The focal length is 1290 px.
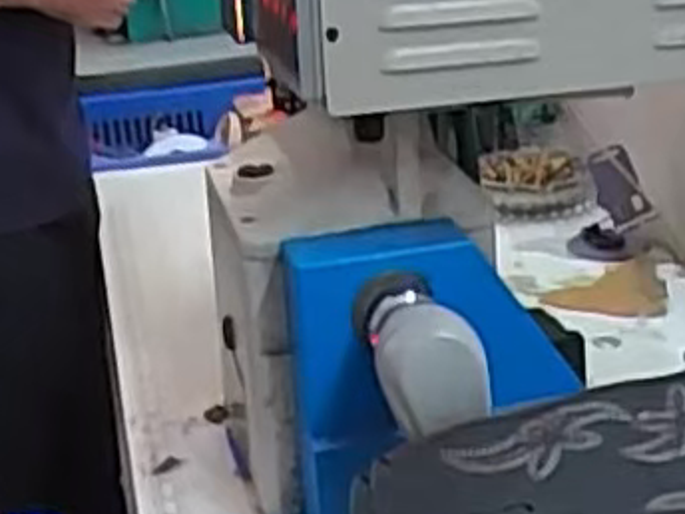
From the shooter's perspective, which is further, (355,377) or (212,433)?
(212,433)

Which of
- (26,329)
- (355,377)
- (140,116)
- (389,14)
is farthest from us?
(140,116)

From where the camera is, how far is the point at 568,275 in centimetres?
124.3

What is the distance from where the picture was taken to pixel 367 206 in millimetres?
830

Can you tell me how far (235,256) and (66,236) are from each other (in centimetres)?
59.9

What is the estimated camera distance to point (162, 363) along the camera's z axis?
1190mm

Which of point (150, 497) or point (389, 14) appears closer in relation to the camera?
point (389, 14)

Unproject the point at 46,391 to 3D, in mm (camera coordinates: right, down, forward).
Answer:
(-285, 130, 1288)

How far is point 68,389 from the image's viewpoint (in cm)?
128.9

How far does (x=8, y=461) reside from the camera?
129.7cm

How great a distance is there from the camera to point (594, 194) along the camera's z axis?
1417mm

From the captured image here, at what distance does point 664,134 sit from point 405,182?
27.22 inches

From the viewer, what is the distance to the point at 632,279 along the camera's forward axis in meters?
1.194

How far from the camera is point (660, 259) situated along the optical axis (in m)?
1.237

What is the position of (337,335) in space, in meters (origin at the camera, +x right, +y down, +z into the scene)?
(-0.003, 0.049, 0.803)

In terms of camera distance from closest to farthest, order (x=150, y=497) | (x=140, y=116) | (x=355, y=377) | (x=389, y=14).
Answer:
1. (x=389, y=14)
2. (x=355, y=377)
3. (x=150, y=497)
4. (x=140, y=116)

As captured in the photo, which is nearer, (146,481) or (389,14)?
(389,14)

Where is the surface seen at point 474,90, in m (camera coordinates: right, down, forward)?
(0.076, -0.096, 0.739)

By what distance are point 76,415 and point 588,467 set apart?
2.461 feet

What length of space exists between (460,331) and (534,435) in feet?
0.255

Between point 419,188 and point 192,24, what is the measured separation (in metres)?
1.471

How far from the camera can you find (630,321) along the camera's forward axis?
1.104 metres

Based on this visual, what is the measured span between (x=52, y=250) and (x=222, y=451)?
0.482 m
